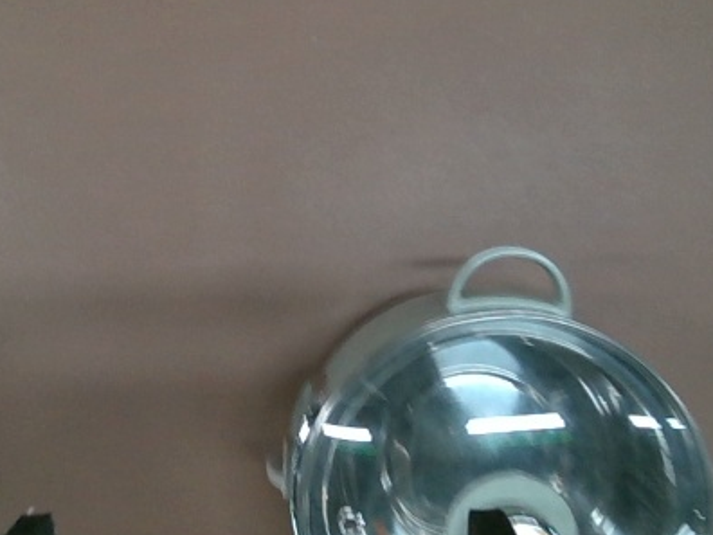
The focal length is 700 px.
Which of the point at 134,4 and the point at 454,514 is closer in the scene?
the point at 454,514

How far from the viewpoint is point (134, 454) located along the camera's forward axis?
54.3 centimetres

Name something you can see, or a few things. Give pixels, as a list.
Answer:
- glass-lidded steel pot [467, 447]

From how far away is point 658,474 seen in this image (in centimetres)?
43.8

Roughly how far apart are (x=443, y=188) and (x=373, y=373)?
17.8 cm

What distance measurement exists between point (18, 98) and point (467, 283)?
378 mm

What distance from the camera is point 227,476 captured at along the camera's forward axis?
1.785 ft

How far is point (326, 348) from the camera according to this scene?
54.0 cm

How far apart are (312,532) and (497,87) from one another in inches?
13.48

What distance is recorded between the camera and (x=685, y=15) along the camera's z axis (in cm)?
52.9

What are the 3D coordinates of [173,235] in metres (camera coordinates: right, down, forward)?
(-0.143, -0.025, 0.535)

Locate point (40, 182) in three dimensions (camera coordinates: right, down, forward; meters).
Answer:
(-0.249, -0.067, 0.532)

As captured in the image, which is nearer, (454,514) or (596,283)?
(454,514)

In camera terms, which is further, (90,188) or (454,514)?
(90,188)

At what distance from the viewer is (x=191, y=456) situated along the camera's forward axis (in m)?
0.54

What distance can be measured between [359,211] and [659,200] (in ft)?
0.74

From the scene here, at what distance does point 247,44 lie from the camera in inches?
20.80

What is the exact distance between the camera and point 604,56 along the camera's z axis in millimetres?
530
